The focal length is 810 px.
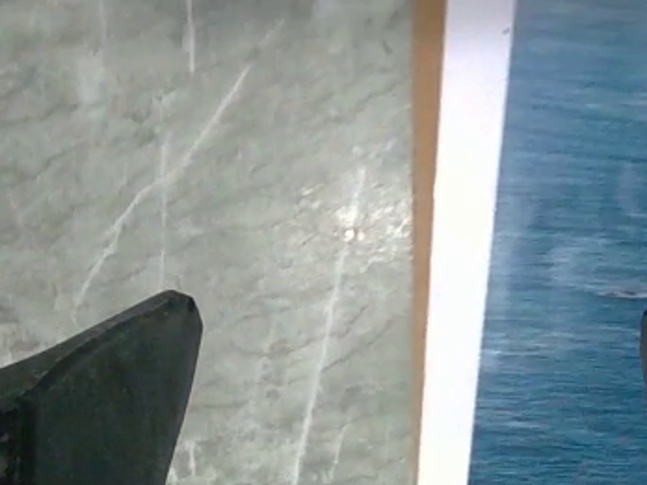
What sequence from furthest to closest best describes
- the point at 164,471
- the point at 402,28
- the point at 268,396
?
the point at 268,396, the point at 402,28, the point at 164,471

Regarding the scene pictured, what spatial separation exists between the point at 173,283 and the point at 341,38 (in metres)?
0.091

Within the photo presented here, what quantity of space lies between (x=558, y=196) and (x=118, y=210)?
124mm

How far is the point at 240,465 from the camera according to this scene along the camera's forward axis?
0.278 meters

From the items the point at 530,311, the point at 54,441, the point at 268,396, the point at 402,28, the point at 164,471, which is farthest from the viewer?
the point at 268,396

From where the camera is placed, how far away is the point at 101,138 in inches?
9.02

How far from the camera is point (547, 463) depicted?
25.7 centimetres

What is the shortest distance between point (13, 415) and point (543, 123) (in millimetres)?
152

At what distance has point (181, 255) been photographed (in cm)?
24.3

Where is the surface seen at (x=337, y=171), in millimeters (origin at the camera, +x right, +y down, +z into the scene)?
(5, -20, 222)

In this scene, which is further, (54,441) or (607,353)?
(607,353)

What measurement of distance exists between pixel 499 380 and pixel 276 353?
0.069m

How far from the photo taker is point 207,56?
0.699 feet

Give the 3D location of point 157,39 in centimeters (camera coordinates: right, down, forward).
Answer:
(-4.2, -5.2, 21.3)

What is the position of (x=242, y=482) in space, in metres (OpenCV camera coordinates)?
(-0.026, 0.081, 0.282)

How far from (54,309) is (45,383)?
0.533 feet

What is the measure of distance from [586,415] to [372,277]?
8.2cm

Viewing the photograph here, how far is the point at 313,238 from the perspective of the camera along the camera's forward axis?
0.765 feet

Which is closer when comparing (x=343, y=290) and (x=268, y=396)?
(x=343, y=290)

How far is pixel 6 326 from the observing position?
26.4 cm

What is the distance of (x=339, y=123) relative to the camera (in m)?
0.216

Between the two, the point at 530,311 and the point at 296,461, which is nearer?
the point at 530,311

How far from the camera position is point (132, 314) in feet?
0.438
